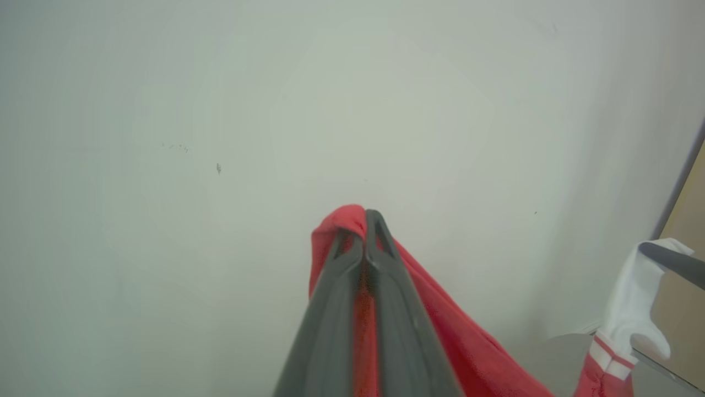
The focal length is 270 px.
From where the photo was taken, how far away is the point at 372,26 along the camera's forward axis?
0.298 metres

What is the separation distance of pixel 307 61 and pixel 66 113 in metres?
0.209

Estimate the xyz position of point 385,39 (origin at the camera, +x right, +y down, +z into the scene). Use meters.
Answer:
(0.037, -0.206, 0.312)

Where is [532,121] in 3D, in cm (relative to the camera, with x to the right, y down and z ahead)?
(34.7, -17.5, 50.5)

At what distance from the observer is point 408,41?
1.115 ft

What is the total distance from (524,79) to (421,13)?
9.52 inches

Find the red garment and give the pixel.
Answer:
(470, 347)

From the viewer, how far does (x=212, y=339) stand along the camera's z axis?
298 millimetres

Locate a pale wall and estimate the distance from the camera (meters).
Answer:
[220, 110], 0.244 meters

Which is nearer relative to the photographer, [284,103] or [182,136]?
[182,136]

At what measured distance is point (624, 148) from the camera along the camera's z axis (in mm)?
650

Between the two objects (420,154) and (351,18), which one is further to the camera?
(420,154)

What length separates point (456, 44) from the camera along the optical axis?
397 millimetres

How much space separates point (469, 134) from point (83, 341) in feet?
1.752

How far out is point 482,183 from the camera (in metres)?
0.453

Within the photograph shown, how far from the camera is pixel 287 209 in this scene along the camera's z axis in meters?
0.299

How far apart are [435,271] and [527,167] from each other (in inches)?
12.43

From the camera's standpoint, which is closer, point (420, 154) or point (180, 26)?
point (180, 26)

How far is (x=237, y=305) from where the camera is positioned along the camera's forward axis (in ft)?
0.987
